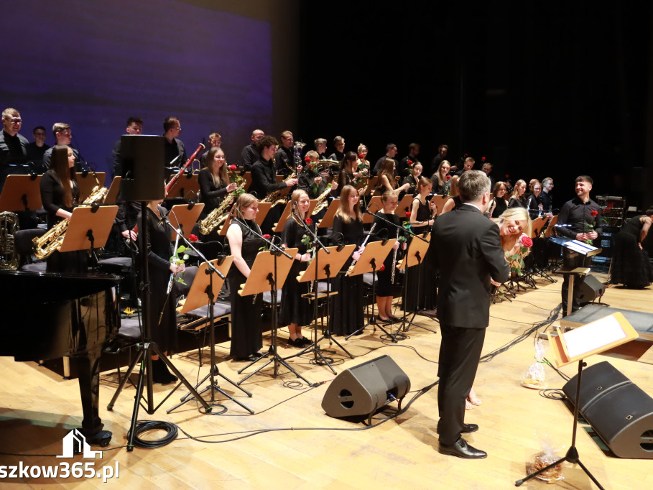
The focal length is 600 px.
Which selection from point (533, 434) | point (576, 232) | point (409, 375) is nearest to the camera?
point (533, 434)

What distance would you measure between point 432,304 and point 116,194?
4446mm

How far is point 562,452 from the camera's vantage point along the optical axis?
13.7ft

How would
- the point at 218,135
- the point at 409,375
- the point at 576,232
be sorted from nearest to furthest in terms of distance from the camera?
1. the point at 409,375
2. the point at 576,232
3. the point at 218,135

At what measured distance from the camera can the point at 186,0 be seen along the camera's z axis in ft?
37.0

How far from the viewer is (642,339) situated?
6455mm

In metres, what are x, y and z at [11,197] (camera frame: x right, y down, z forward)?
(-3.58, -0.53, 6.87)

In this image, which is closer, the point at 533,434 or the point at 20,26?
the point at 533,434

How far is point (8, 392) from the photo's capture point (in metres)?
5.18

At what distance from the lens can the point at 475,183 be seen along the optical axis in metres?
4.04

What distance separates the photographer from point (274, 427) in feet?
15.2

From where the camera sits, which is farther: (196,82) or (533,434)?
(196,82)

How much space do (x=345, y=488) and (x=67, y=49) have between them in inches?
341

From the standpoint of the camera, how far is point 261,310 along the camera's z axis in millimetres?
6409

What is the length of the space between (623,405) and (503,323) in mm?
3478

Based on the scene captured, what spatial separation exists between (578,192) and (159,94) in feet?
24.2

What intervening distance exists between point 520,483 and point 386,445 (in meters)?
0.98

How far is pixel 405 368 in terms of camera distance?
597 centimetres

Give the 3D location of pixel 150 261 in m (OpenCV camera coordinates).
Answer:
(-1.59, 0.15, 5.48)

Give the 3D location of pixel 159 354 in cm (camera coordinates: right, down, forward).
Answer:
(-123, 80, 444)

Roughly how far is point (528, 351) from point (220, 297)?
346 cm

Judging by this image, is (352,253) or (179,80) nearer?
(352,253)

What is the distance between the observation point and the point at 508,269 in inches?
156
